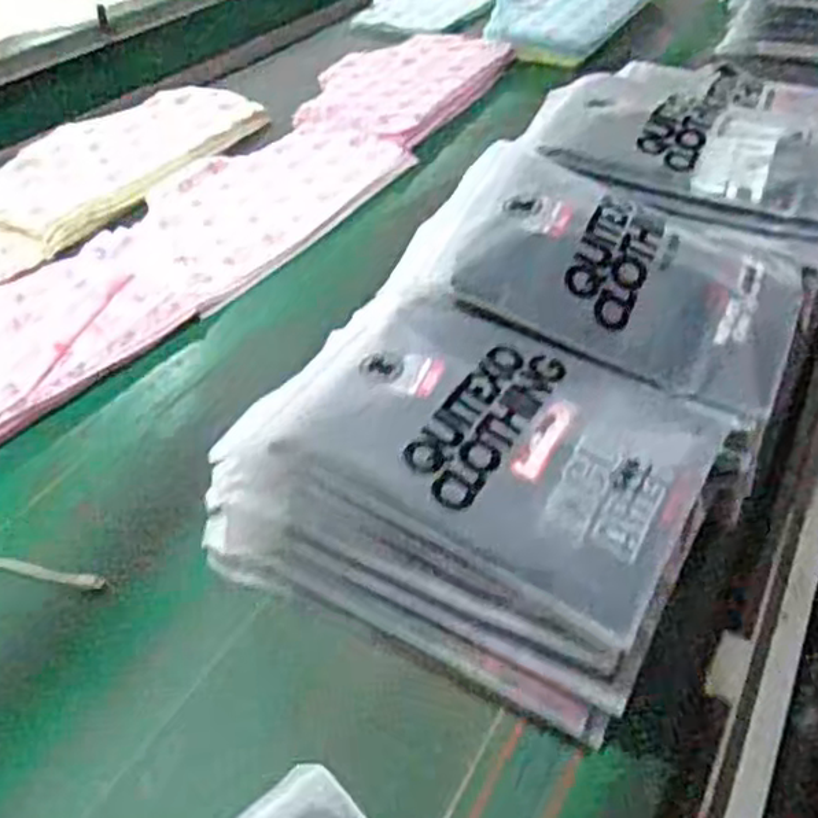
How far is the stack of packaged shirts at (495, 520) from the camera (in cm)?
72.8
